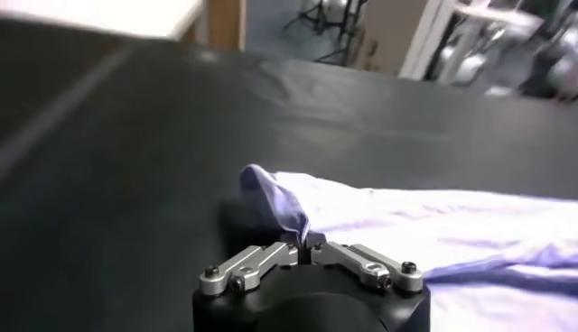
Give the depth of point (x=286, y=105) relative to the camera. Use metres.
roughly 0.429 m
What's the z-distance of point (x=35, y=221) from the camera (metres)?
roughly 0.232 m
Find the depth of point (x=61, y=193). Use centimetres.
roughly 25.6 cm
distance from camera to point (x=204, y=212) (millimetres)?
roughly 267 mm
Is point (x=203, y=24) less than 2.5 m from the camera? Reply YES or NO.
YES
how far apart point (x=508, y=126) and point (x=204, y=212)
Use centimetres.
roughly 50.9 cm
